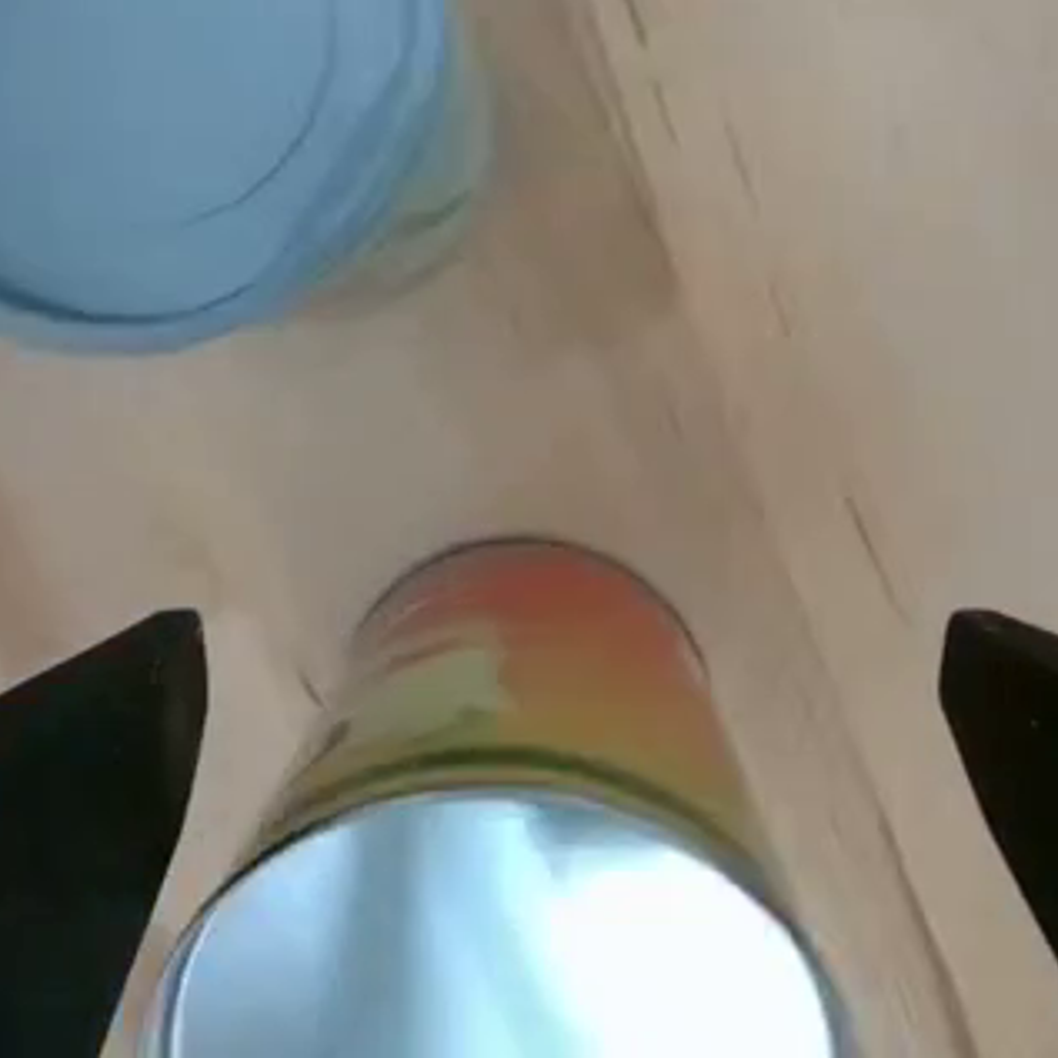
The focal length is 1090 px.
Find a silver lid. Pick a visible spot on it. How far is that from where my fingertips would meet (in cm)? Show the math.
Where the fingertips would meet: at (597, 647), depth ≈ 10.9 cm
Silver lid: at (485, 922), depth ≈ 9.5 cm
Ahead = object depth - fingertip depth = 9.5 - 10.9 = -1.4 cm
Right of the fingertips ≈ -1.1 cm
Down from the fingertips ≈ 2.2 cm
Total distance = sqrt(ahead^2 + right^2 + down^2) = sqrt((-1.4)^2 + (-1.1)^2 + 2.2^2) = 2.8 cm
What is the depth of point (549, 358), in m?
0.182
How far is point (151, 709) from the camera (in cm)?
8.9
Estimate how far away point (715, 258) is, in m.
0.178
